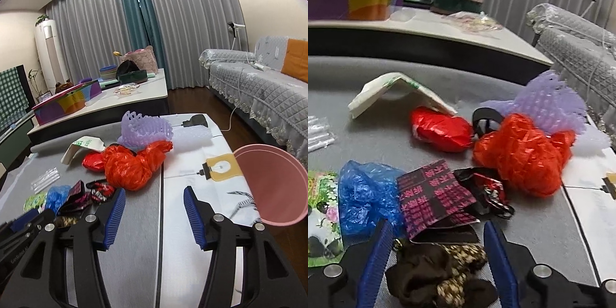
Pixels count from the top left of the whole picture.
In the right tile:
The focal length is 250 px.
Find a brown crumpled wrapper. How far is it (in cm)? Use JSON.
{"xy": [439, 278], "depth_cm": 12.8}
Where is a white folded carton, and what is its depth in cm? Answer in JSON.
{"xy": [374, 93], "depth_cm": 26.3}
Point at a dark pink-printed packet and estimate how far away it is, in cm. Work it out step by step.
Location: (435, 197)
Endpoints: (399, 206), (468, 188)
Span in pixels = √((468 − 399)² + (206 − 188)²) = 71 px
True span ≈ 5.4 cm
Depth = focal length × true span ÷ span in pixels = 250 × 5.4 ÷ 71 = 19.0 cm
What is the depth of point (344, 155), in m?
0.247
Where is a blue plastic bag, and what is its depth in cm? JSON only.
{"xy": [366, 197], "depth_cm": 17.2}
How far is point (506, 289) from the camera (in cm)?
7.5
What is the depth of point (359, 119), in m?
0.302
